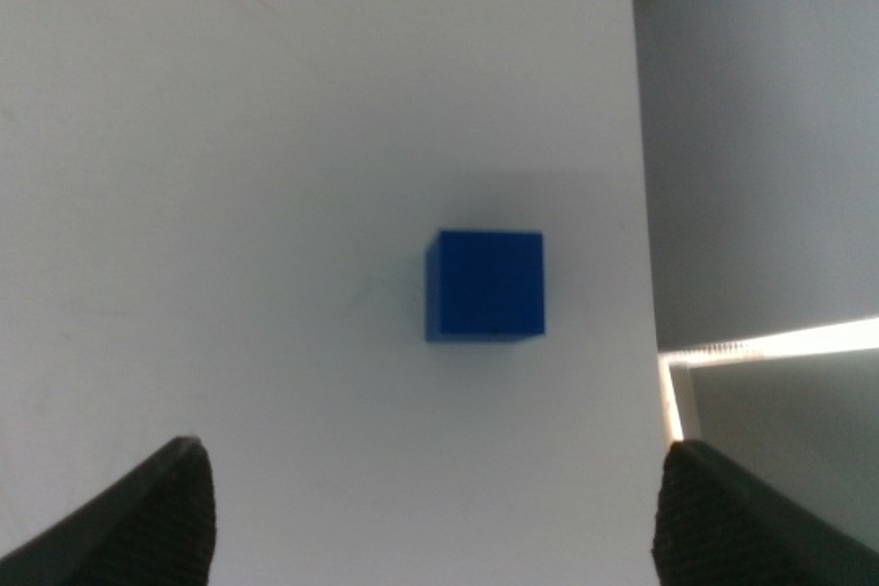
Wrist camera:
> find the forward offset of the blue cube from the fingertips along the gripper's axis
Roughly is fine.
In the gripper's forward direction, the gap from the tips to the blue cube measures 21 centimetres.
> Figure out whether the blue cube lies left or right of the hand.
Aligning the TCP with the blue cube requires a shift to the right.
